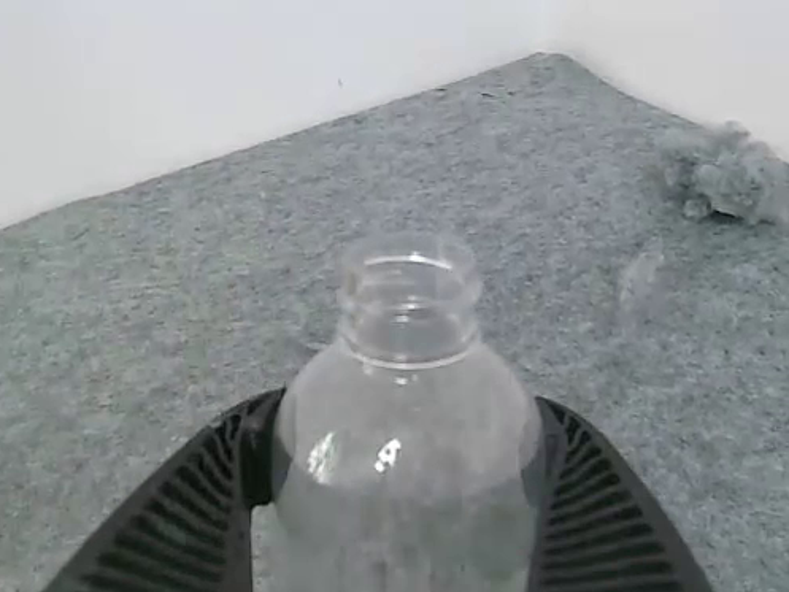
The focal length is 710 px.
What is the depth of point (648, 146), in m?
0.501
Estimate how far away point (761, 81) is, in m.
0.482
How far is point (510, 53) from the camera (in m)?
0.630
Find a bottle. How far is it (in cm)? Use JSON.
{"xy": [408, 456], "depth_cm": 10.3}
